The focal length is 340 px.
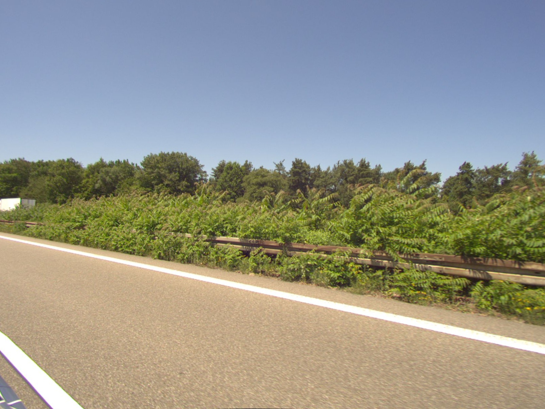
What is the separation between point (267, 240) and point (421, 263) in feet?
11.1

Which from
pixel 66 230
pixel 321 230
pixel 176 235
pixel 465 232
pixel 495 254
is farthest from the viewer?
pixel 66 230

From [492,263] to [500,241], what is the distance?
1.22ft

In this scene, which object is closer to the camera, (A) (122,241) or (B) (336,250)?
(B) (336,250)

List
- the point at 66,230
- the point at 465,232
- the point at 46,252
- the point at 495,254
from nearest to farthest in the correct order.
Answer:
the point at 495,254 < the point at 465,232 < the point at 46,252 < the point at 66,230

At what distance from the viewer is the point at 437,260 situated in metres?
5.67

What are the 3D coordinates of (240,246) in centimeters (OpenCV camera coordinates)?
(-79, 101, 840)

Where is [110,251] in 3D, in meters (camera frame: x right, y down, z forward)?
(-5.53, 1.57, 11.33)

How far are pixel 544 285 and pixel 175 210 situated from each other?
902cm

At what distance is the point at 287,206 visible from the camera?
363 inches

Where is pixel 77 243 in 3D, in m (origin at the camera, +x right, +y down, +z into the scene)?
(-7.87, 1.53, 13.32)

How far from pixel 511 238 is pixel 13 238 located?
20.0 meters

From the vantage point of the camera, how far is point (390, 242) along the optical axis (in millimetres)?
6283

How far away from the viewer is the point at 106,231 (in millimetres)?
11981

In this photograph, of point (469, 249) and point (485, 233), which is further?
point (485, 233)

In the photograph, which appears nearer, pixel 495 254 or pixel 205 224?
pixel 495 254

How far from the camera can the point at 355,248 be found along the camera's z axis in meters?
6.51

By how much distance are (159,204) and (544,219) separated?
10.5 m

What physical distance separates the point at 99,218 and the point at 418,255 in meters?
12.4

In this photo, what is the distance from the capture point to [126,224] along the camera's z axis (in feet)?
40.5

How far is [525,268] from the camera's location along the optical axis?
16.5ft

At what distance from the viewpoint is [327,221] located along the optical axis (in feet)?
28.5

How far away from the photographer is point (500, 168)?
8127cm
